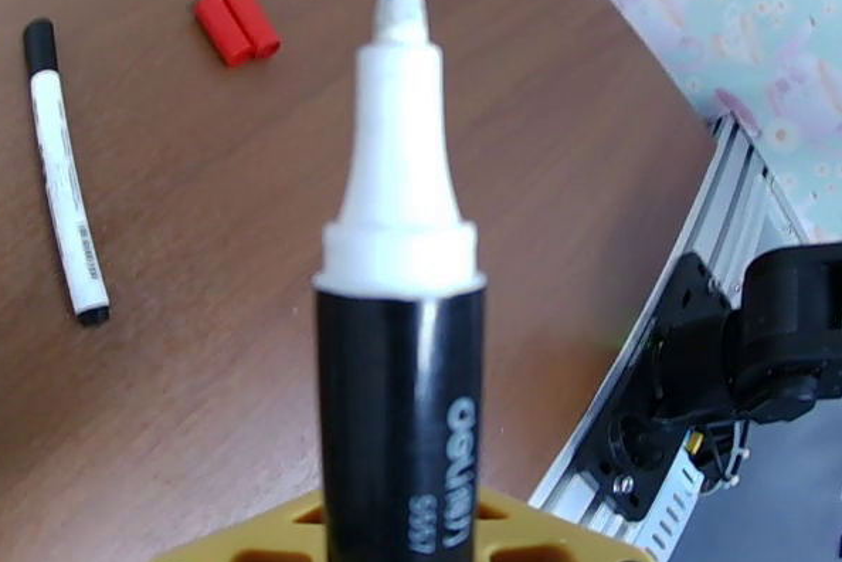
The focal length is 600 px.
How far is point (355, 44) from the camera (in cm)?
33.0
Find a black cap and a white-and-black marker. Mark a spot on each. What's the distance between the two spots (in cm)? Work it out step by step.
Black cap: pixel (38, 40), depth ≈ 22.8 cm
White-and-black marker: pixel (401, 285), depth ≈ 5.0 cm
Gap in the image plane ≈ 18.8 cm
Depth gap = 22.8 - 5.0 = 17.8 cm
Total distance = √(gap in the image plane² + depth gap²) = √(18.8² + 17.8²) = 25.9 cm
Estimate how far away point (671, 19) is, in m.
0.531
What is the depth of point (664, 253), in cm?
39.9
